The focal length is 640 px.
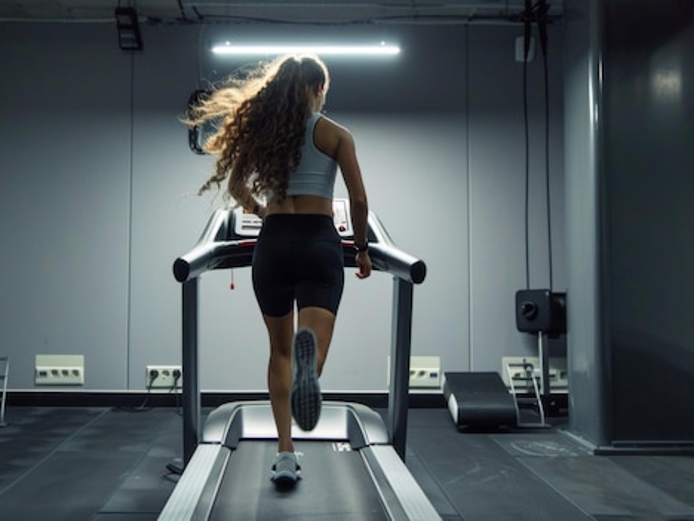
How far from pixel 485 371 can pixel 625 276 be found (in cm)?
142

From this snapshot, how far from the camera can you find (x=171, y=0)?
4.50 meters

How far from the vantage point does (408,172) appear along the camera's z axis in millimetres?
4914

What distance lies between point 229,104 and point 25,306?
3.29m

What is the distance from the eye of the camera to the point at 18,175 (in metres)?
4.68

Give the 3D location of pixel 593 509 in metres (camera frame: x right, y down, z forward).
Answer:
(1.03, 1.04, 2.74)

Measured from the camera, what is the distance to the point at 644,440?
3.73m

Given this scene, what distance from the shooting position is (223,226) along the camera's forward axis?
9.20 ft

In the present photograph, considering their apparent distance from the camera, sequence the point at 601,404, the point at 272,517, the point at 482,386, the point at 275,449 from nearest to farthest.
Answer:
the point at 272,517
the point at 275,449
the point at 601,404
the point at 482,386

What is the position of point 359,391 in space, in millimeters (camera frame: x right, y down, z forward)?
(90, 975, 4773)

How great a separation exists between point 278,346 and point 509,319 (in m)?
3.10

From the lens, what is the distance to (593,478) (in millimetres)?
3222

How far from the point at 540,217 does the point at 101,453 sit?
139 inches

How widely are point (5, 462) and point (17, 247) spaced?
6.43 feet

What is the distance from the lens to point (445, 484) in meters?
3.07

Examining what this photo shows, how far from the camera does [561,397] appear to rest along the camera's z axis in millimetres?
4891

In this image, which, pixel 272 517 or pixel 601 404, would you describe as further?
pixel 601 404

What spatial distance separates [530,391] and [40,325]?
371 centimetres

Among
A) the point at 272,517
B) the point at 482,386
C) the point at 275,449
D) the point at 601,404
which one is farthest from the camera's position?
the point at 482,386

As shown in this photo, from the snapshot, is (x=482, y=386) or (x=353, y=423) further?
(x=482, y=386)

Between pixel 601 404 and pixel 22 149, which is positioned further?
pixel 22 149

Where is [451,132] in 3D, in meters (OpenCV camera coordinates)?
(0.80, -0.98, 4.96)

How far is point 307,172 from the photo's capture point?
2.07m
